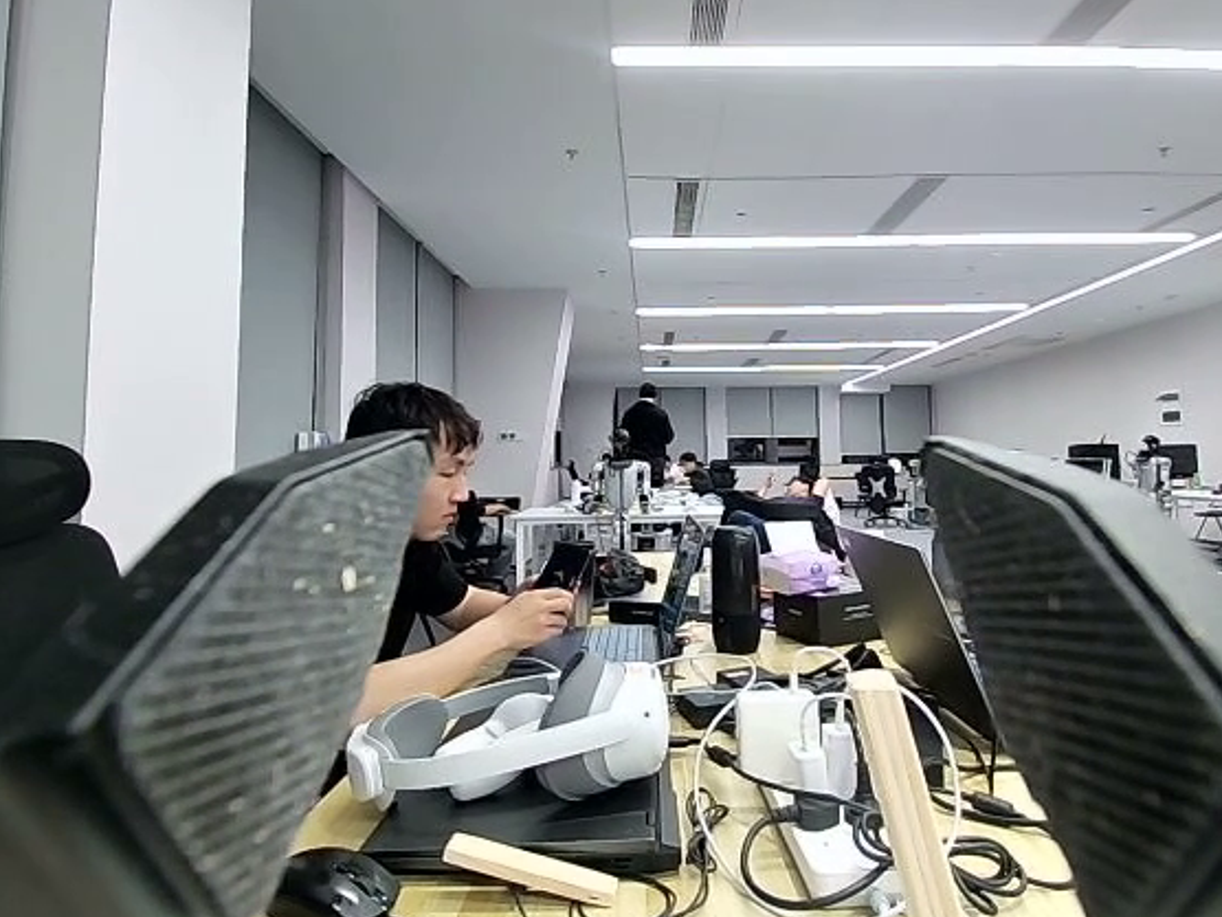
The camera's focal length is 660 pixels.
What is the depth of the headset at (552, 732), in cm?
58.7
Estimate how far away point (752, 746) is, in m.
0.615
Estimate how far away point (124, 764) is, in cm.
4.9
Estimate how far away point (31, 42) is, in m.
1.257
